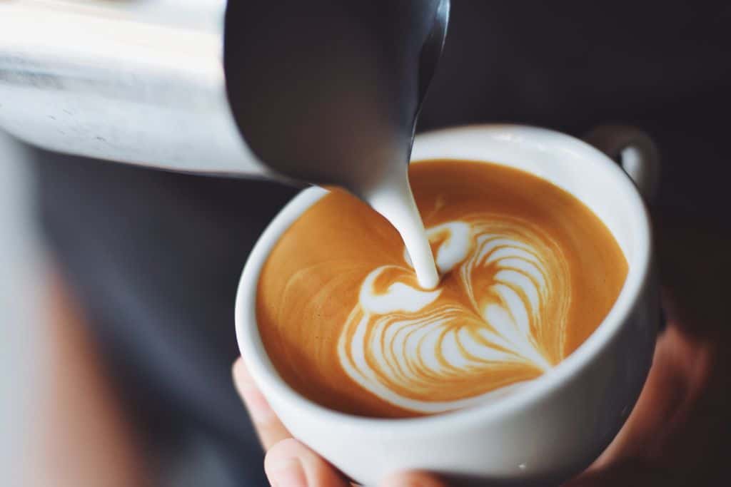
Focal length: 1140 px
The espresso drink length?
Around 3.5 inches
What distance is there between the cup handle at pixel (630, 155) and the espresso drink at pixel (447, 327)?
Around 2.9 inches
